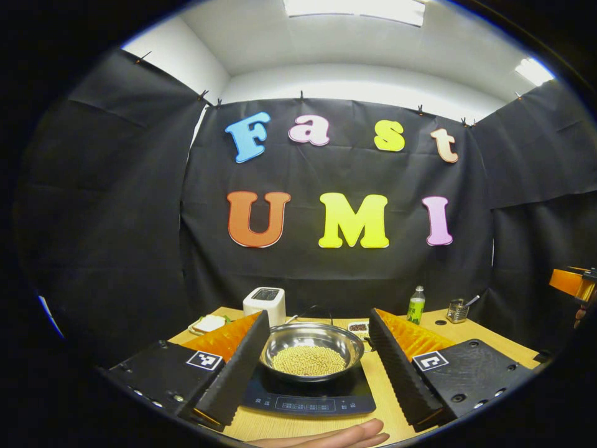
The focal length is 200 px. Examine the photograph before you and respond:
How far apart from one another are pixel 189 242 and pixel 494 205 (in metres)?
1.701

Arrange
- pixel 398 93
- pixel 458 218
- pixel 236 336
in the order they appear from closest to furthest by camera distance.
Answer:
pixel 236 336, pixel 458 218, pixel 398 93

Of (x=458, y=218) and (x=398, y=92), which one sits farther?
(x=398, y=92)

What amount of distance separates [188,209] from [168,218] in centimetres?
13.8

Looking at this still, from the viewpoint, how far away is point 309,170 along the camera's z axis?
0.967 metres

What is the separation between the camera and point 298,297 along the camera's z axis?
0.912 meters

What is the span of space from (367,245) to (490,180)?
0.895 m

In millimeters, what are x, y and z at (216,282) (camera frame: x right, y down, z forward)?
(-437, 339, 933)

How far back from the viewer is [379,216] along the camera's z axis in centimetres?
91.6

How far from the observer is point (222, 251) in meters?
0.947

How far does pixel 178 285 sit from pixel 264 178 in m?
0.779

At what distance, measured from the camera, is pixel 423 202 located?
873mm

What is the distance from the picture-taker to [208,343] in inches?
3.46

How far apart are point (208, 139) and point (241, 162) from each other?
31.6 cm

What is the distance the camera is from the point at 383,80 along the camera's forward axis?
1020 mm

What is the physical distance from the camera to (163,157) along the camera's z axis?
31.19 inches

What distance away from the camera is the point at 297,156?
3.212ft

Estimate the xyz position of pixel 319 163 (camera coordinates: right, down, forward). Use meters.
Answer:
(0.100, -0.347, 0.965)

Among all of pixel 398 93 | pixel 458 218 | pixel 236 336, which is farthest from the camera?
pixel 398 93

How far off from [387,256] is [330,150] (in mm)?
681

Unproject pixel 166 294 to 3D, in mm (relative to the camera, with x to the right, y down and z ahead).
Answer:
(-667, 380, 771)

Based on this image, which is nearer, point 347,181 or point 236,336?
point 236,336

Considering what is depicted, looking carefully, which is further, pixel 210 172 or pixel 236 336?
pixel 210 172
